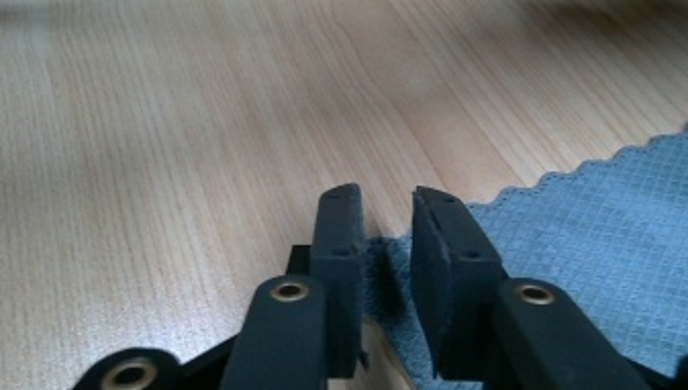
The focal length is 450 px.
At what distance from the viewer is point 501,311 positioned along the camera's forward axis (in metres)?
0.07

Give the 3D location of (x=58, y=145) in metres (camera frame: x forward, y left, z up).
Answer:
(0.128, 0.082, 0.014)

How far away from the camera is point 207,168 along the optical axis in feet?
0.41

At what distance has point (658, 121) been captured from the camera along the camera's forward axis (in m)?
0.14

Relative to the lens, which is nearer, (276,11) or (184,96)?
(184,96)

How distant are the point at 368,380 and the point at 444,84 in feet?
0.31

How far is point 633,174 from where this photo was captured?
0.420 ft

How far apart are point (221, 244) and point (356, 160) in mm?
44

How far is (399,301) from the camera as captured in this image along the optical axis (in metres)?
0.09

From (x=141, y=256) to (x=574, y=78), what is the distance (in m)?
0.14

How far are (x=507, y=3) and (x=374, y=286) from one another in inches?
5.06

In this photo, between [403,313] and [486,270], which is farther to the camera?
[403,313]

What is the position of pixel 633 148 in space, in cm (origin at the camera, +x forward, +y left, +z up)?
(13.3, -8.8, 1.4)

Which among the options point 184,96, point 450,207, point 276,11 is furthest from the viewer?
point 276,11

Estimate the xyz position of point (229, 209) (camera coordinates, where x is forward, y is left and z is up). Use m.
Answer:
(0.119, 0.030, -0.004)

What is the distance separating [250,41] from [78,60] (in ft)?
0.18

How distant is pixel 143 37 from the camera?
15.1 centimetres

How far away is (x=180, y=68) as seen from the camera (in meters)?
0.14

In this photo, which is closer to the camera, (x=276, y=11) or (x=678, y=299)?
(x=678, y=299)

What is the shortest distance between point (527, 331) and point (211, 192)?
0.291ft

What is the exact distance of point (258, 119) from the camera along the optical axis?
0.14 m

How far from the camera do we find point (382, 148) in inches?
5.13

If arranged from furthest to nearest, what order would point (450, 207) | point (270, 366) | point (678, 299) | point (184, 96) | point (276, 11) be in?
point (276, 11), point (184, 96), point (678, 299), point (450, 207), point (270, 366)
